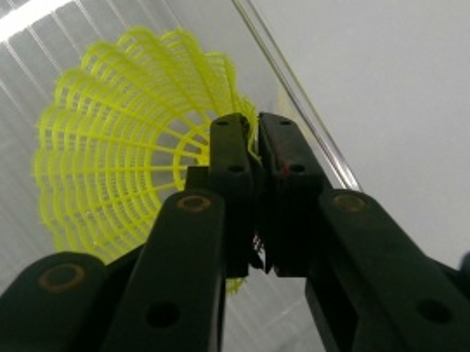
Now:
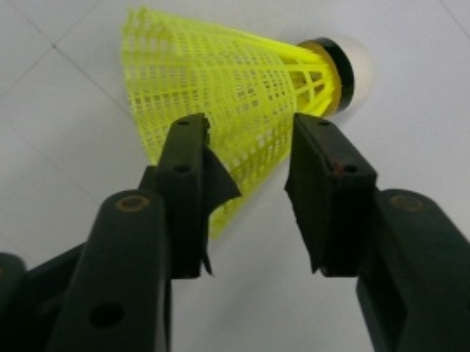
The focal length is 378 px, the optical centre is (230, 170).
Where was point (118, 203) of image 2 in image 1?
on the gripper
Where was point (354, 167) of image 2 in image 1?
on the gripper
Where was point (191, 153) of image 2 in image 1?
on the gripper
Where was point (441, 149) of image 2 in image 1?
out of view
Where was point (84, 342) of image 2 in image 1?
on the gripper
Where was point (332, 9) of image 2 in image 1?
out of view
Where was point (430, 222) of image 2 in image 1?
on the gripper
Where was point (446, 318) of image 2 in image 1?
on the gripper
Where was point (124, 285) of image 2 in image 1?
on the gripper
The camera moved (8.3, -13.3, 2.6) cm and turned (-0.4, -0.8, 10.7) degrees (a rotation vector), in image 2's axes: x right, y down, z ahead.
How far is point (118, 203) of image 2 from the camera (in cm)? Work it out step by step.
Same point in image 1: it moves with the camera, so can't triangulate
Estimated depth ≈ 7.6 cm
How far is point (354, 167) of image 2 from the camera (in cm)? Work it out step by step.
Same point in image 1: it moves with the camera, so can't triangulate
Estimated depth ≈ 8.1 cm
